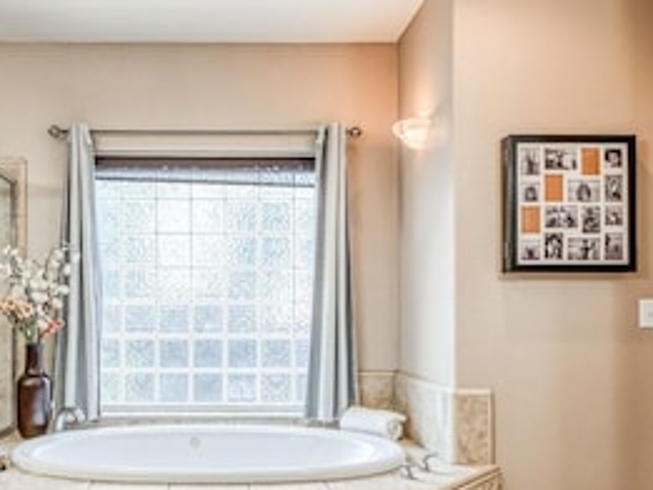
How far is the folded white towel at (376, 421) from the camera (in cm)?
338.1
